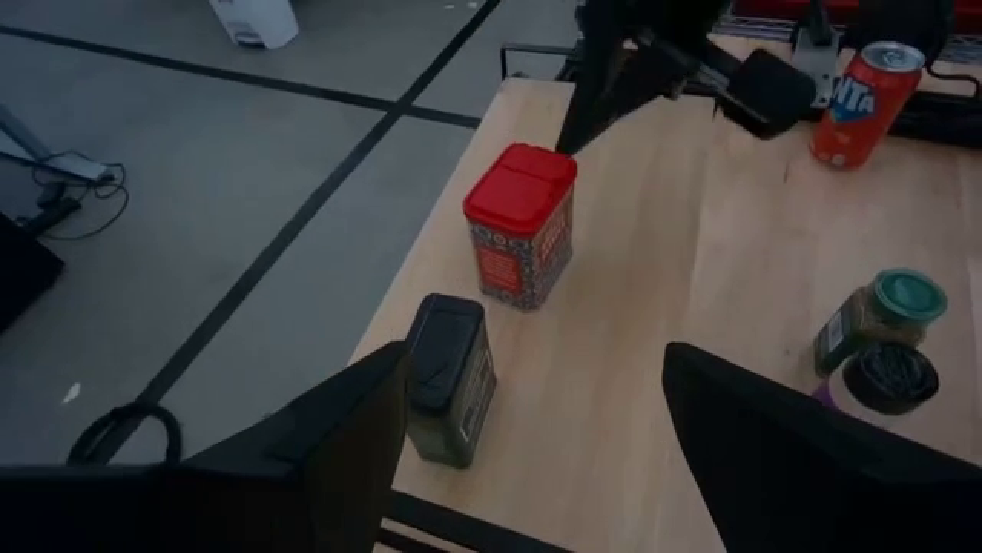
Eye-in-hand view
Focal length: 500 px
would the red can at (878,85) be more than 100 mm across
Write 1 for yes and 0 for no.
0
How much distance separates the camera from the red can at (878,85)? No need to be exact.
Its depth is about 496 mm.
